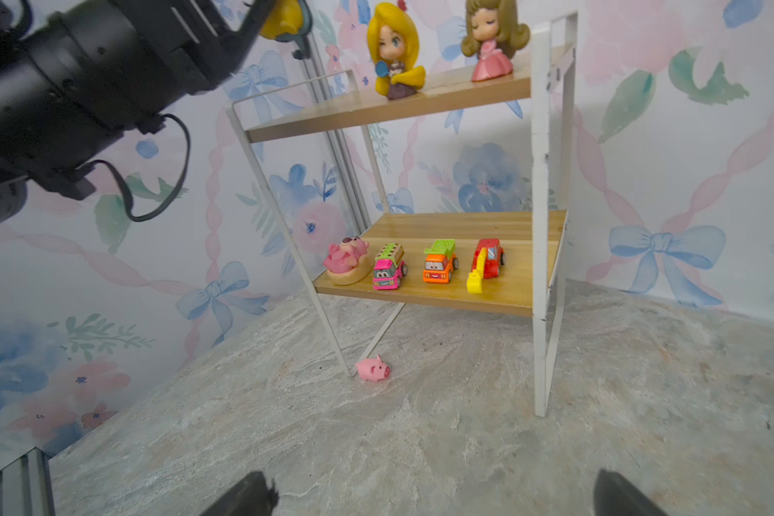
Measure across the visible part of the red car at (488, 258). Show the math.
Physical size: about 3.9 cm
Opposite edges: (488, 239), (488, 277)
Apparent size = 277 - 239 = 38 px
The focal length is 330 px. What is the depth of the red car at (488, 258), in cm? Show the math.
Depth = focal length * physical size / apparent size = 330 * 3.9 / 38 = 33.9 cm
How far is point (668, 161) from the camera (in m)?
0.447
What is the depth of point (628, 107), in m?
0.445
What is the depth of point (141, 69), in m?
0.202
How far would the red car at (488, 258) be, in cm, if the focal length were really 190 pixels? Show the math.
Depth = focal length * physical size / apparent size = 190 * 3.9 / 38 = 19.5 cm
